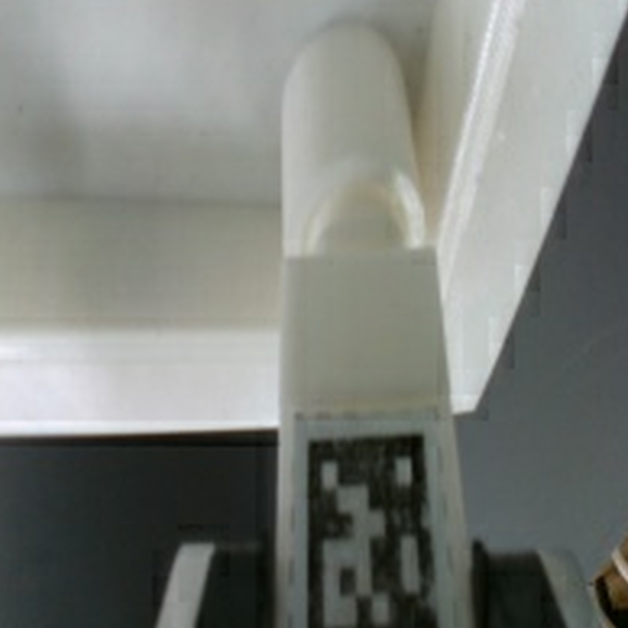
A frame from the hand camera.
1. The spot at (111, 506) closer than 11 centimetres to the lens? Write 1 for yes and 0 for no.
0
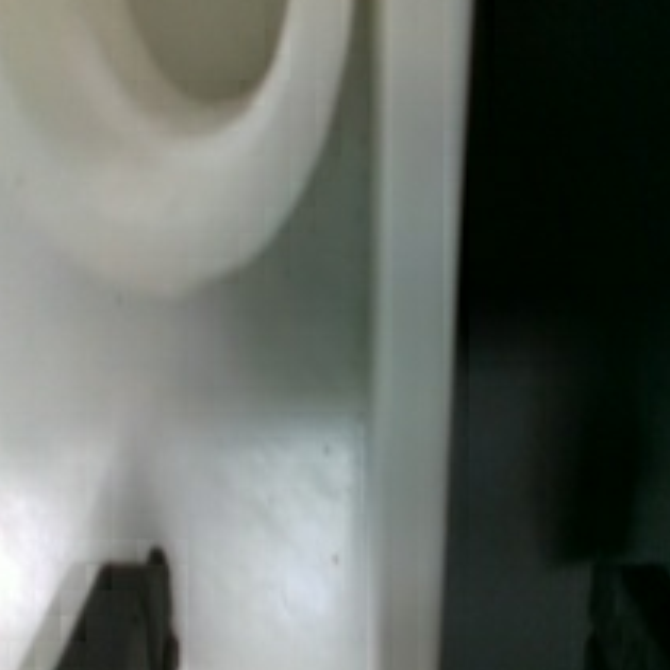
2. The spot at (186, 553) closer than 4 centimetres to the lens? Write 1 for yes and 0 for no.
0
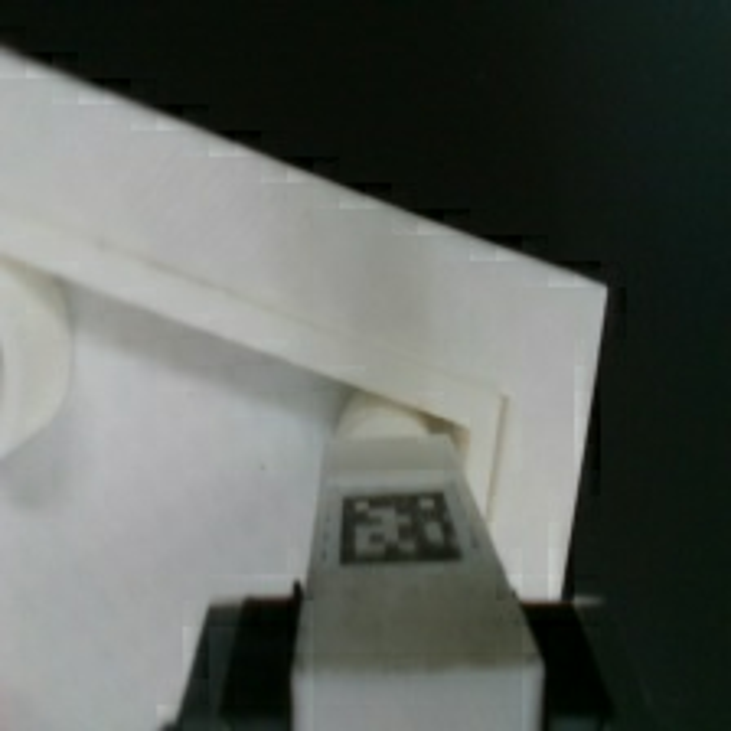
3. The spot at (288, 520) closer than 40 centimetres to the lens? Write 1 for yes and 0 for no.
1
